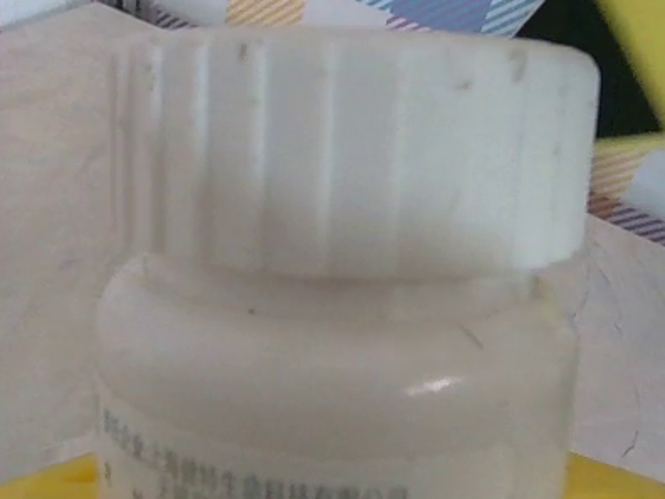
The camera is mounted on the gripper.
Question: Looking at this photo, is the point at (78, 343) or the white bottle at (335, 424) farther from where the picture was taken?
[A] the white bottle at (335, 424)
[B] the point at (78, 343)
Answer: B

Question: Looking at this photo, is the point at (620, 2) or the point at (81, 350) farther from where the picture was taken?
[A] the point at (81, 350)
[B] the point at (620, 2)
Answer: A

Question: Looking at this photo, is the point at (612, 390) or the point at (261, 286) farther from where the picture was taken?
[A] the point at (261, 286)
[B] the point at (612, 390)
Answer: B

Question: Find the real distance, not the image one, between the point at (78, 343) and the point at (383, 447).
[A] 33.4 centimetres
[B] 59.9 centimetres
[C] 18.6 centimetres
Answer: A

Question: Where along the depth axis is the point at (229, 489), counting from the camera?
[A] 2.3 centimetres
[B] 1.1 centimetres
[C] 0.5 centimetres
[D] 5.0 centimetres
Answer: D

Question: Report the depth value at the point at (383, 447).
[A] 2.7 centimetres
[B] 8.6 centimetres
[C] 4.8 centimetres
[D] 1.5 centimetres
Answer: C

